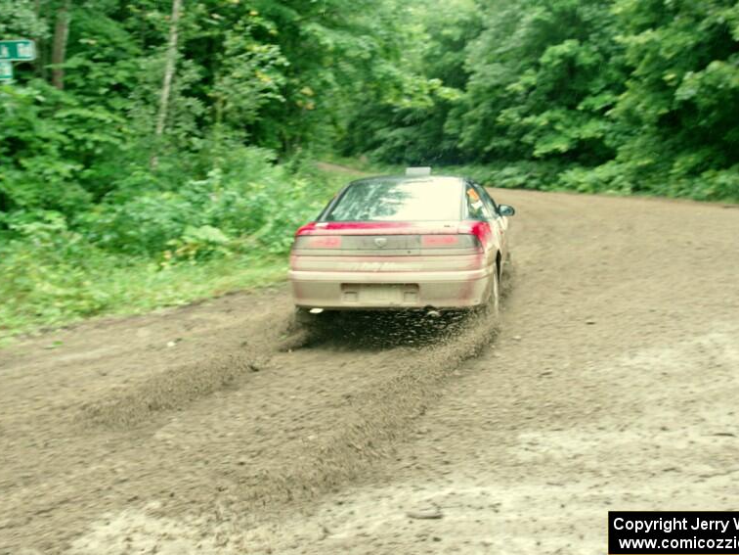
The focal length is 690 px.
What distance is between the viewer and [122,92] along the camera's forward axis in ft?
42.3

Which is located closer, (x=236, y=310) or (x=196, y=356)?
(x=196, y=356)

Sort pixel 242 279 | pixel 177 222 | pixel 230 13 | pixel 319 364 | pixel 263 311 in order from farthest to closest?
pixel 230 13, pixel 177 222, pixel 242 279, pixel 263 311, pixel 319 364

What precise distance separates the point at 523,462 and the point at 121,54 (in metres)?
11.5

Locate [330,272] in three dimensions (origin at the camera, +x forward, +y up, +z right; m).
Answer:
(5.99, 0.04, -0.33)

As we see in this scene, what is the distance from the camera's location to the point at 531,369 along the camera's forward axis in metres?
5.21

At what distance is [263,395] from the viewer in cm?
487

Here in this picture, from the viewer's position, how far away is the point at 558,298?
7605 mm

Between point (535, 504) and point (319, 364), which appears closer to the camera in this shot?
point (535, 504)

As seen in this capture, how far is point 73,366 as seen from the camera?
18.7ft

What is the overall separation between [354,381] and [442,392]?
2.21 feet

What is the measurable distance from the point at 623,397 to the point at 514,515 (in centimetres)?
172

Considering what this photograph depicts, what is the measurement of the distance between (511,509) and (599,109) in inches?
1040

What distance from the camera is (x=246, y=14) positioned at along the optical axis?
49.6 ft

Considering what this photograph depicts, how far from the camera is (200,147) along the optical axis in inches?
489

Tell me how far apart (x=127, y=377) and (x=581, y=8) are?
2706 centimetres

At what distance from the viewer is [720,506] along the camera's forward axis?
305cm

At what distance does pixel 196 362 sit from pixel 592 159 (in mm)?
25962

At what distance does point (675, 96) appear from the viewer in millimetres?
17643

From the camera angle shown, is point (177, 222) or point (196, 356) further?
point (177, 222)

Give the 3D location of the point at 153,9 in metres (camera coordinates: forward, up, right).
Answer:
(13.32, 5.15, -4.14)

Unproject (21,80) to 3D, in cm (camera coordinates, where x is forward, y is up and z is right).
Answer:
(1209, 342, -607)

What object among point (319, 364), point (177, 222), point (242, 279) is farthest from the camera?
point (177, 222)
